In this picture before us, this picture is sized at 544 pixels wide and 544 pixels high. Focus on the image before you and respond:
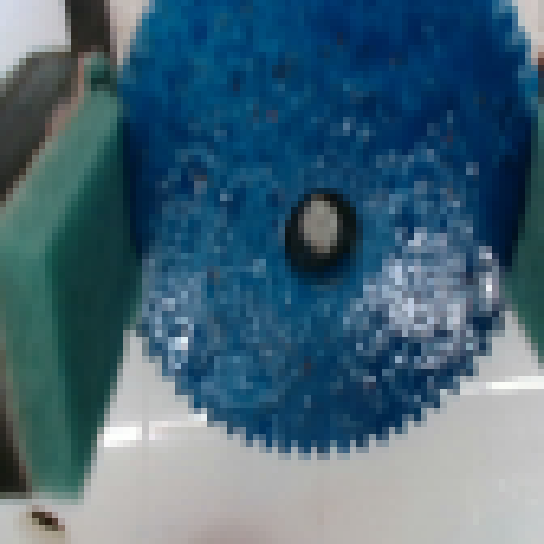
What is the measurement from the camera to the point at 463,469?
337 millimetres

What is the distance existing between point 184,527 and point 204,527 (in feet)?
0.05

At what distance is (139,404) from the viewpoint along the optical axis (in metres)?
0.33

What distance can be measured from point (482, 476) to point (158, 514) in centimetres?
25.1

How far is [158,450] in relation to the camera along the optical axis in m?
0.34

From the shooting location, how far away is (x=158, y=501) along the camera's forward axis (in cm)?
35.2

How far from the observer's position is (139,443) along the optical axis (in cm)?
34.1

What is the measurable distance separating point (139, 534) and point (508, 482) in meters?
0.29

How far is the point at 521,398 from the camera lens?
1.060 ft

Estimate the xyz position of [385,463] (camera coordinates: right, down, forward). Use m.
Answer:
(0.080, 0.138, 0.335)

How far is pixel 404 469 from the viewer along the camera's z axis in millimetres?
337

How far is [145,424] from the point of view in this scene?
0.34 metres

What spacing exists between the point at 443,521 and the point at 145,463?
0.771 ft

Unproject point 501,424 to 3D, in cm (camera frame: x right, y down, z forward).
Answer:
(16.4, 11.0, 32.7)

